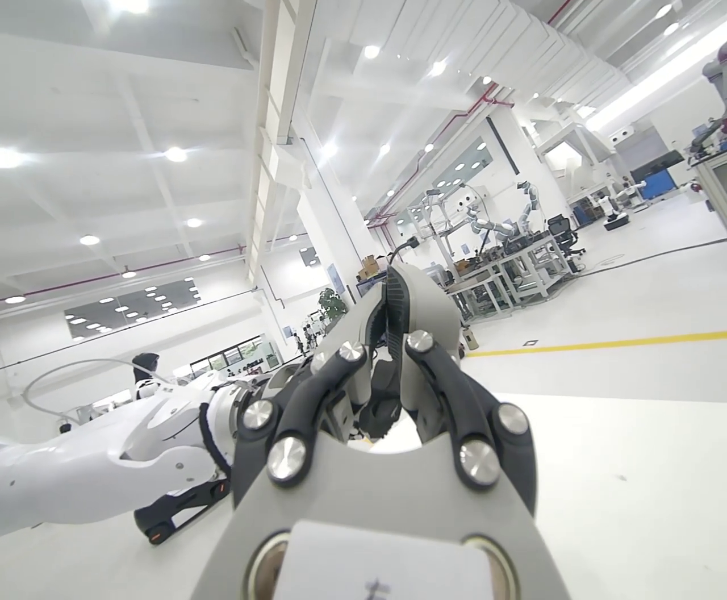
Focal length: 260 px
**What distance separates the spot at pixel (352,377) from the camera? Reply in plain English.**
The range from the camera to the spot at pixel (352,377) is 0.08 m.

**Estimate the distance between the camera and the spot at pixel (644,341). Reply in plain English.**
The distance from the camera to the spot at pixel (644,341) comes out to 1.76 m.

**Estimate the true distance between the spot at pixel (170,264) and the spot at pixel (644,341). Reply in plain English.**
As the crow flies, the spot at pixel (170,264) to the spot at pixel (644,341) is 9.12 m.

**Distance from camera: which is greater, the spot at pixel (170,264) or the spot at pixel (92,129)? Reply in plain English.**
Looking at the spot at pixel (170,264) and the spot at pixel (92,129), the one further back is the spot at pixel (170,264).

